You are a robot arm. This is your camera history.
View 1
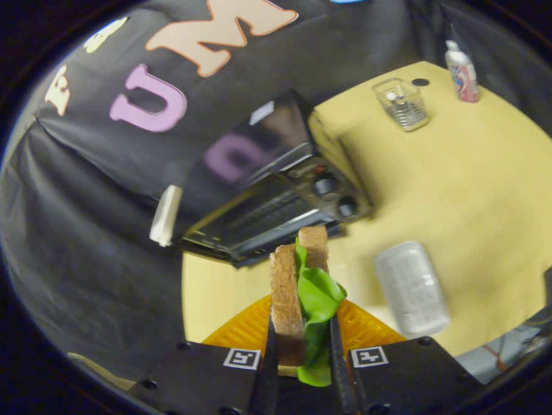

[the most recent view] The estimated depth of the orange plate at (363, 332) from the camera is 3.0 inches.
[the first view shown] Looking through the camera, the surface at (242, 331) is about 3.4 inches away.
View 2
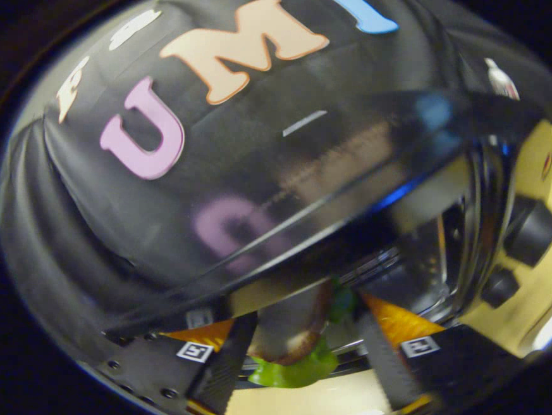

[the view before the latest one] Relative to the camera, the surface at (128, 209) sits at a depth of 33.2 inches.
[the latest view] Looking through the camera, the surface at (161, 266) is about 28.2 inches away.
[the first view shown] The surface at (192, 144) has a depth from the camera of 29.7 inches.
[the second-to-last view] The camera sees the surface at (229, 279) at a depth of 20.5 inches.
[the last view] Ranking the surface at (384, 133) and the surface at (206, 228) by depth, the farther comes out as the surface at (206, 228).
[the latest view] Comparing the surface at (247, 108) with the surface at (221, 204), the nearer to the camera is the surface at (247, 108).
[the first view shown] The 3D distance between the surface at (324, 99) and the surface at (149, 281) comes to 43.8 inches.
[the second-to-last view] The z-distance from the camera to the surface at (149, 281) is 30.6 inches.
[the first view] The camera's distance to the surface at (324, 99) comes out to 23.8 inches.
